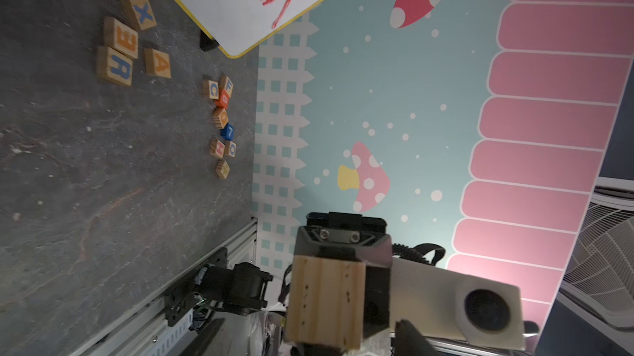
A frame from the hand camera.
**Distance the end effector must still advance to come level with the block located at (114,64)? Answer in m. Number only.**
0.239

**Is it an upward or downward move in the gripper's image to point at the block located at (114,64)?**
up

**gripper has to go left to reach the block located at (114,64)? (yes/no)**
Yes

